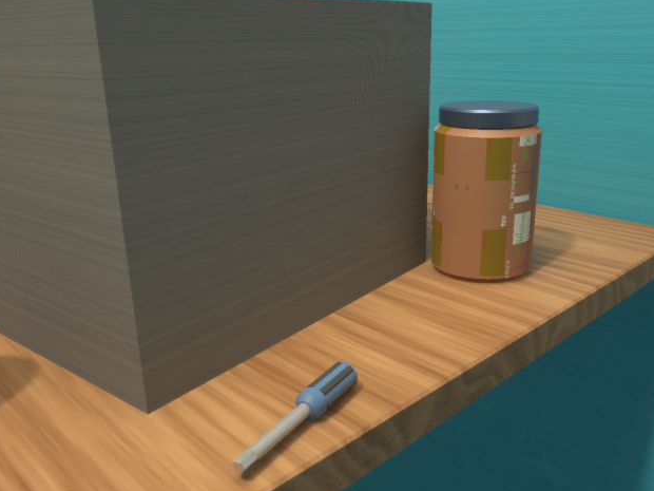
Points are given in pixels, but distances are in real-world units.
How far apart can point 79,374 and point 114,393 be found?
3.7cm

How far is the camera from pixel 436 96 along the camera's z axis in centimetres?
85.2

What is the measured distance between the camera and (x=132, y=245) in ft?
1.054

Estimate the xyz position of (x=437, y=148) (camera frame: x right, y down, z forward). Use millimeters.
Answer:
(90, -79, 510)

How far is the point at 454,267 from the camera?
51.8cm

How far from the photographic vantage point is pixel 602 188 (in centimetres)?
71.0

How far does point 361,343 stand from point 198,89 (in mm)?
194

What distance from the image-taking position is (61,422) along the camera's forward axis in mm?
344

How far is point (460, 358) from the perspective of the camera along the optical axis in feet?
1.304

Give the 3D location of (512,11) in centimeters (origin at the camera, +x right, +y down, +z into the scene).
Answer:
(22.1, -27.9, 74.2)

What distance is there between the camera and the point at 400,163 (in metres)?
0.505

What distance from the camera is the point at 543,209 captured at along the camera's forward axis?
0.726 meters

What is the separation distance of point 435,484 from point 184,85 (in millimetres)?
890

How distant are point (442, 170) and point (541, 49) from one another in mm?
318

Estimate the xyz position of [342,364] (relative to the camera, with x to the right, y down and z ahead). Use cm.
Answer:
(0.9, 6.9, 36.1)

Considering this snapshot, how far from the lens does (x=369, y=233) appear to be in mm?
489
